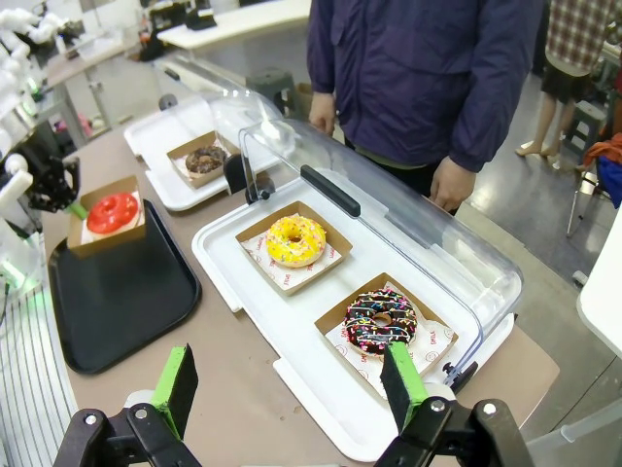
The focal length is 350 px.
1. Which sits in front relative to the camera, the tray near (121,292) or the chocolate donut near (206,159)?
tray
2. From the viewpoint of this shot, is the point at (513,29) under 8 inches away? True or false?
False
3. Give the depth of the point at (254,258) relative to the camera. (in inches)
21.2
